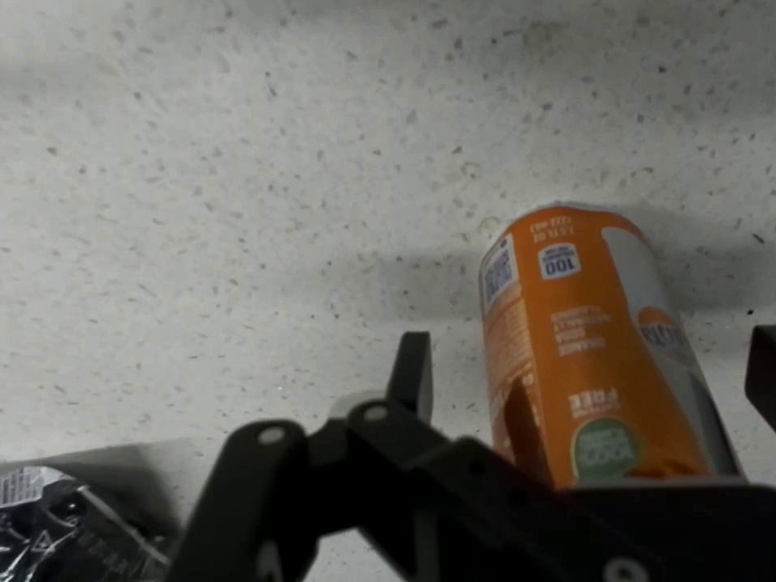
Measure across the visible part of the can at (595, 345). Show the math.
True size ≈ 5.4 cm
Edge pixels: (484, 355), (687, 337)
Apparent size = sqrt((687 - 484)^2 + (355 - 337)^2) = 204 px
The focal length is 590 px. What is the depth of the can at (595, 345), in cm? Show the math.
Depth = focal length * true size / apparent size = 590 * 5.4 / 204 = 15.6 cm
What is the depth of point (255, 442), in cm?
10.6
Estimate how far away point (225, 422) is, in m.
0.242
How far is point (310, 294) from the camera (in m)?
0.197
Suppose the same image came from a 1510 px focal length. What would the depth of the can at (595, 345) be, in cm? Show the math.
Depth = focal length * true size / apparent size = 1510 * 5.4 / 204 = 40.0 cm
